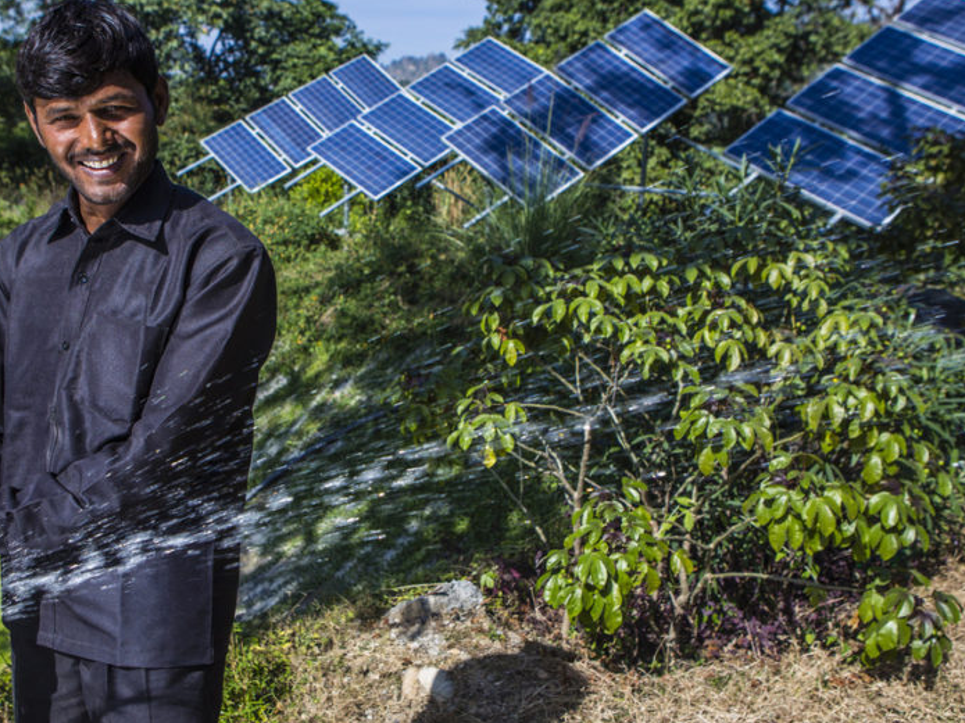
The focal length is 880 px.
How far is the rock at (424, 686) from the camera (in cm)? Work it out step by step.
Endpoints: (401, 685), (453, 684)
Real size: about 18.1 cm
Size in pixels = sqrt((453 - 401)^2 + (685 - 684)^2) = 52 px
Distance = focal length * real size / size in pixels = 880 * 18.1 / 52 = 306.3 cm
